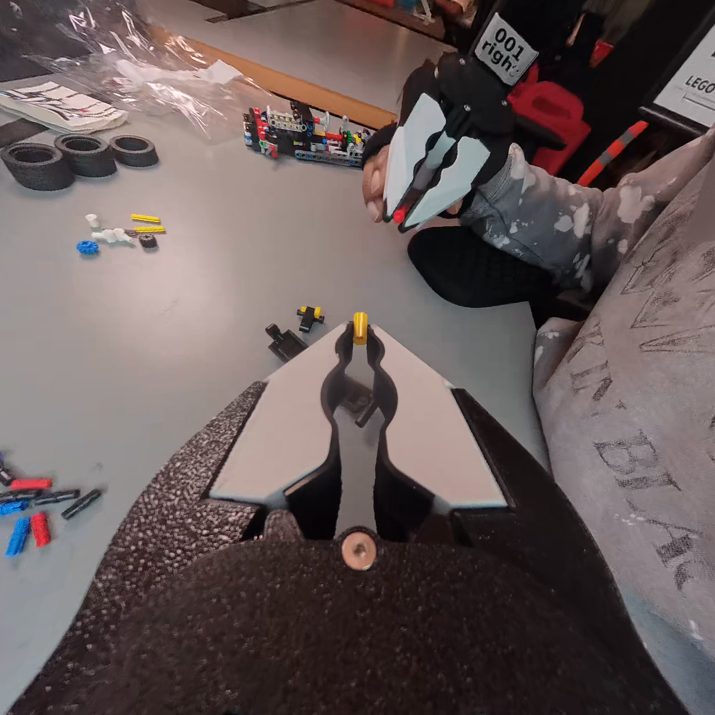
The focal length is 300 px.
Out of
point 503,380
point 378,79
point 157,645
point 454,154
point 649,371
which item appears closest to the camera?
point 157,645

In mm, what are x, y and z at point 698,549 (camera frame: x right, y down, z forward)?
(172, 97, 152)

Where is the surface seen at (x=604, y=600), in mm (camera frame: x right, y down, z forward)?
(41, 40, 49)

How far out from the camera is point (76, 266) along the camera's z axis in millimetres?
240

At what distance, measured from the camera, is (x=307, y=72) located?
0.564m

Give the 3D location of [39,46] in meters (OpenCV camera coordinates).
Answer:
(-0.403, -0.394, 0.380)

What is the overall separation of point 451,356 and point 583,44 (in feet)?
9.290

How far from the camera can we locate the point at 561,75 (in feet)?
5.086

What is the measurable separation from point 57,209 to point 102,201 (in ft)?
0.116

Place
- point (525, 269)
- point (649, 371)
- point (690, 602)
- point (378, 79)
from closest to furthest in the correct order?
point (690, 602), point (649, 371), point (525, 269), point (378, 79)

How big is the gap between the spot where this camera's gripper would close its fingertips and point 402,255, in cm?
23.6

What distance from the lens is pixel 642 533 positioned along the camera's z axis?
0.170 m

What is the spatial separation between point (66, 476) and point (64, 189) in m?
0.284

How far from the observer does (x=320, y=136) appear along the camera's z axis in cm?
43.1

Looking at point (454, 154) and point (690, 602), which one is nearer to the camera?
point (690, 602)

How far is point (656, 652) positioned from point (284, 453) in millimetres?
245

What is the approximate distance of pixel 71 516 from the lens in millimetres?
150

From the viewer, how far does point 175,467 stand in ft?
0.229

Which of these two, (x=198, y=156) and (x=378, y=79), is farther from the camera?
(x=378, y=79)

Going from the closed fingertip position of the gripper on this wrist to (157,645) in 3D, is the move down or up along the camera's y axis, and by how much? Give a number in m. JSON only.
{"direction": "down", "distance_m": 0.054}

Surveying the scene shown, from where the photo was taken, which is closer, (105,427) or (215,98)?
(105,427)

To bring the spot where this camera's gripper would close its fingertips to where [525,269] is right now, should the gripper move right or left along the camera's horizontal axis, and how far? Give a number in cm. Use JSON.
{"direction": "right", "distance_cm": 19.9}

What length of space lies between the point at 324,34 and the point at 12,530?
114.6 cm

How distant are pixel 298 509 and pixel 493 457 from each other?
0.158 ft

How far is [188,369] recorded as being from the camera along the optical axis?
0.698ft

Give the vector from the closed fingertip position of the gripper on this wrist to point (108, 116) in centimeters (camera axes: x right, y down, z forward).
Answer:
(-29.6, -27.3, 20.5)

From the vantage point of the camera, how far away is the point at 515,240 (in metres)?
0.341
